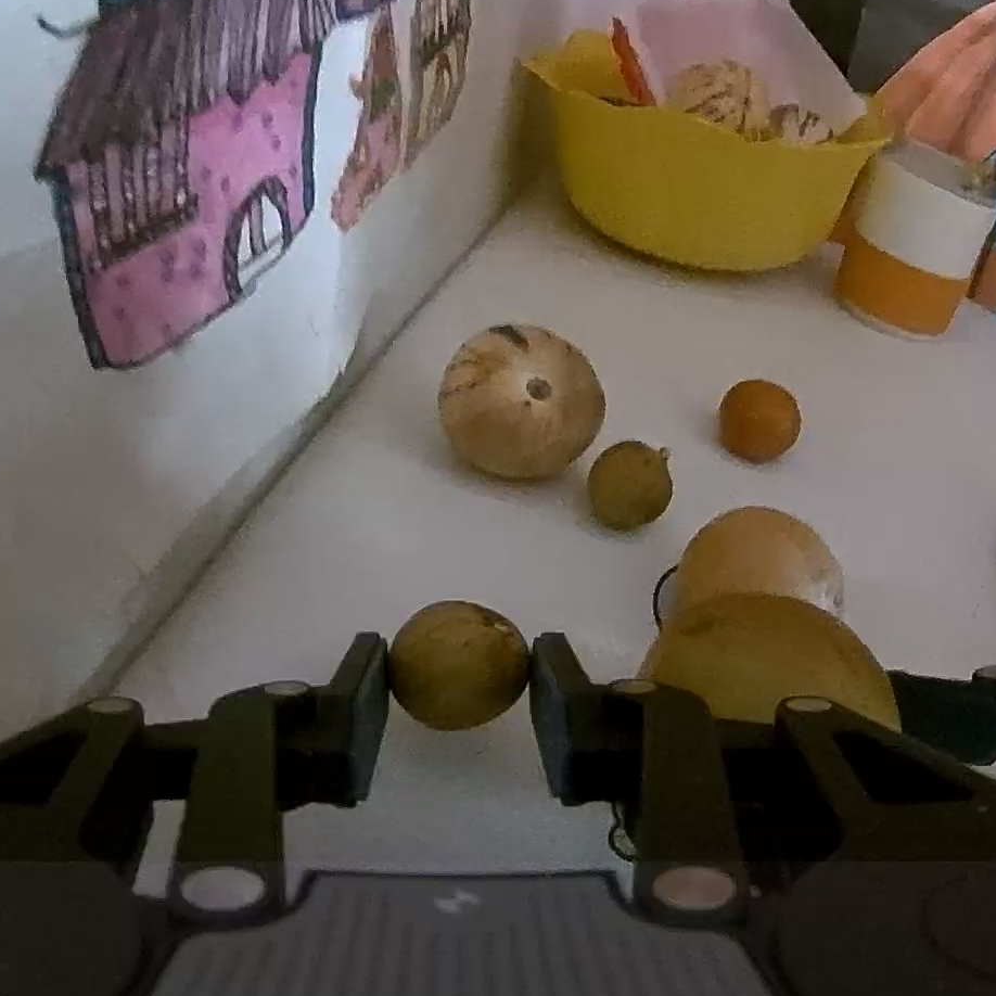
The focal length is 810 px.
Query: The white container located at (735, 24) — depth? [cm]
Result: That's 38.6 cm.
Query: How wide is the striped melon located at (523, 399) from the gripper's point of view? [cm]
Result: Maybe 5.3 cm.
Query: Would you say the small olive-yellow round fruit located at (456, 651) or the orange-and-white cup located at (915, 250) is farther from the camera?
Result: The orange-and-white cup is farther.
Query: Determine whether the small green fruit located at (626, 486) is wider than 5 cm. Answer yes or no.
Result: no
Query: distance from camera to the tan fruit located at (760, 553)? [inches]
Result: Roughly 7.7 in.
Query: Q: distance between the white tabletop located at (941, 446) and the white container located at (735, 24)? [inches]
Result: I'd say 10.1 in.
